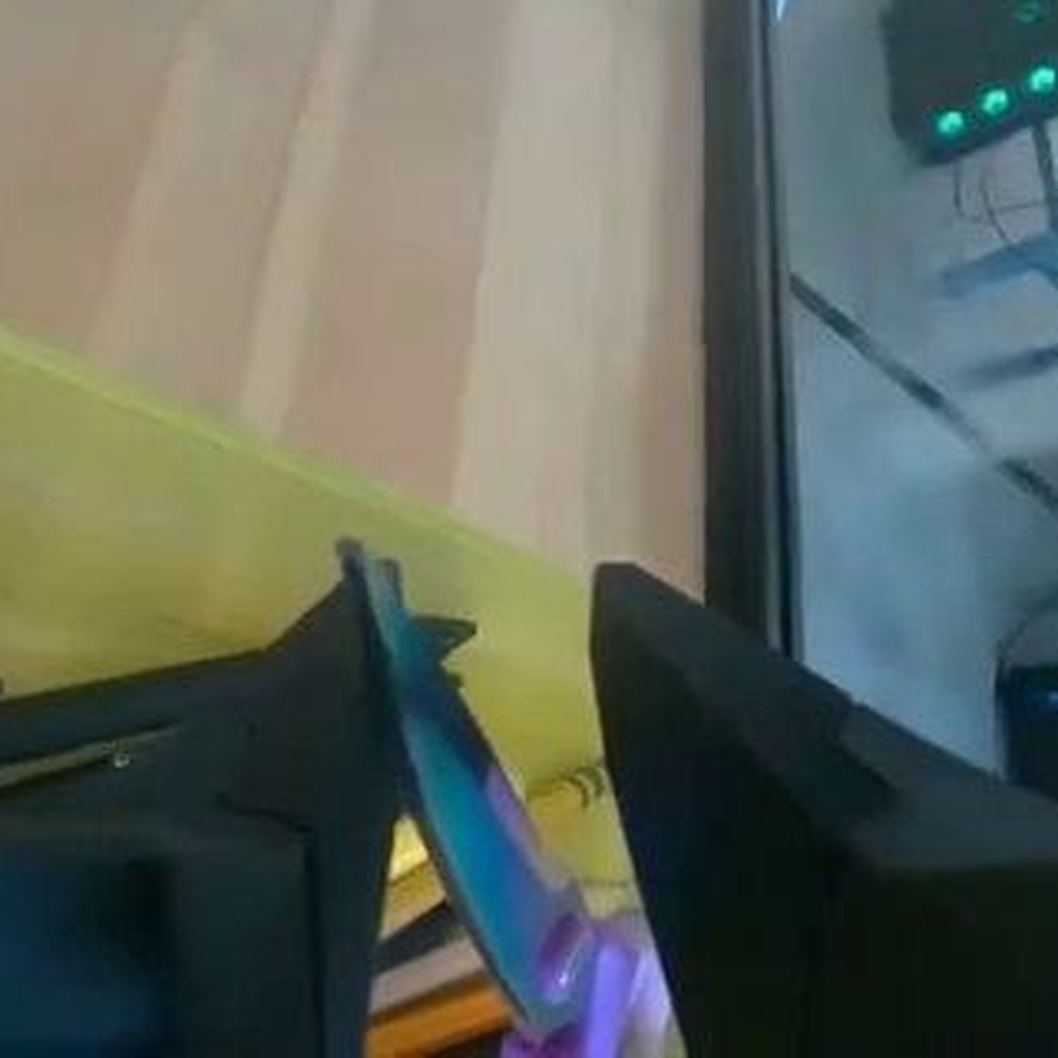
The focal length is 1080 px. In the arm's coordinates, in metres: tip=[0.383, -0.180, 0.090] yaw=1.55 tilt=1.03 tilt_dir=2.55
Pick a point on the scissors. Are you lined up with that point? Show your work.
Scissors: pixel (464, 811)
Going straight down, the gripper lands at: (67, 759)
Gap right in the image ≈ -0.011 m (as if seen from straight overhead; perspective puts the point's pixel right of the landing spot)
Gap up in the image ≈ -0.017 m
Image right, in the arm's axes = (cos(yaw), sin(yaw)) = (cos(1.55), sin(1.55)) = (0.021, 1.000)
Image up, in the arm's axes = (-sin(yaw), cos(yaw)) = (-1.000, 0.021)
Move = gap right × image right + gap up × image up = -0.011 × (0.021, 1.000) + (-0.017) × (-1.000, 0.021) = (0.017, -0.011) m
Target = tip + move = (0.383, -0.180) + (0.017, -0.011) = (0.400, -0.191) m
Distance to move = √(0.017² + (-0.011)²) = 0.02025 m
Lined up (within 0.02 m)? 0.02025 ≥ 0.02, so no
